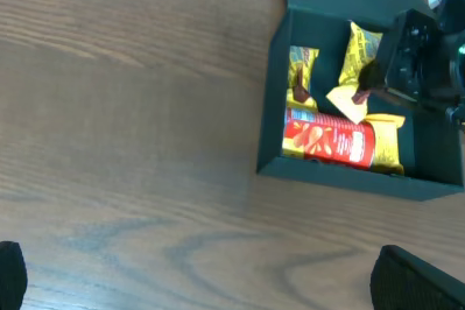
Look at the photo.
what sideways move puts the gripper in line with the yellow packet at (x=363, y=40)? I need it in meters. Tell me briefly. My estimate is 0.178 m to the right.
How far in front of the end effector tip, along its axis, is the yellow packet at (x=363, y=40)? I need it in meters. Tell me briefly. The yellow packet at (x=363, y=40) is 0.333 m ahead.
